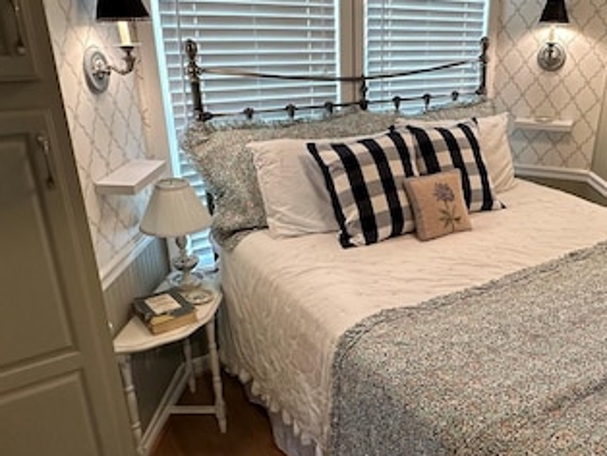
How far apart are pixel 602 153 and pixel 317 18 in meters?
1.83

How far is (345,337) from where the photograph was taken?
1511mm

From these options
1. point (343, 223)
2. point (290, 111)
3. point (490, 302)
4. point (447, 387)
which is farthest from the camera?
point (290, 111)

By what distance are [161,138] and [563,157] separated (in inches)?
92.9

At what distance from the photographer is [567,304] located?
1.53m

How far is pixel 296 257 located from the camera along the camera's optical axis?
2.02 metres

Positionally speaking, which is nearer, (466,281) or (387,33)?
(466,281)

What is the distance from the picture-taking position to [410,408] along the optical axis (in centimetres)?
121

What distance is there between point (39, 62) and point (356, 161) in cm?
116

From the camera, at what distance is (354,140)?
2304 millimetres

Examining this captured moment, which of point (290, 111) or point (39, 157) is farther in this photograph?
point (290, 111)

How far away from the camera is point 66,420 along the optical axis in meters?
1.62

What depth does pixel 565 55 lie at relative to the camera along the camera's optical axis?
296 cm

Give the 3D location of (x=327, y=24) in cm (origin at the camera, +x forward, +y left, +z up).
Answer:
(262, -14, 99)

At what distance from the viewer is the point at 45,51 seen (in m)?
1.34

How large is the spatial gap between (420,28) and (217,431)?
7.37 feet

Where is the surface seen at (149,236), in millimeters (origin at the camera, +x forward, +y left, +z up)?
(2231, 565, -35)

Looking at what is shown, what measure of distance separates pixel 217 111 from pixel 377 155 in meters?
0.77

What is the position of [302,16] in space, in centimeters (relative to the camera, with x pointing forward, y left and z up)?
(255, -2, 99)

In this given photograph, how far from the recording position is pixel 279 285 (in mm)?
1901

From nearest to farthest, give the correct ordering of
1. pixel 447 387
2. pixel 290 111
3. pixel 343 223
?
pixel 447 387, pixel 343 223, pixel 290 111

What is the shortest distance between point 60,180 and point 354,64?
1712 mm

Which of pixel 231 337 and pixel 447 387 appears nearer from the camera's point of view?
pixel 447 387
